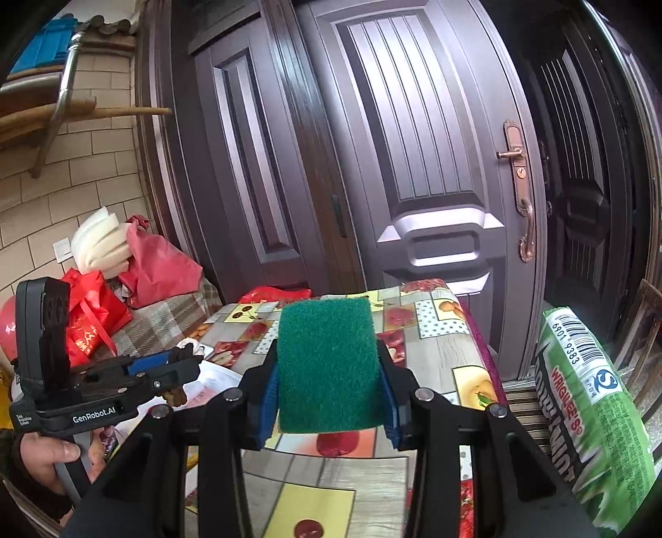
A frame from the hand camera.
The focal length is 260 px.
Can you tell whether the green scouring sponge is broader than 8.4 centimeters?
No.
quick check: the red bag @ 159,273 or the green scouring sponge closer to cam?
The green scouring sponge.
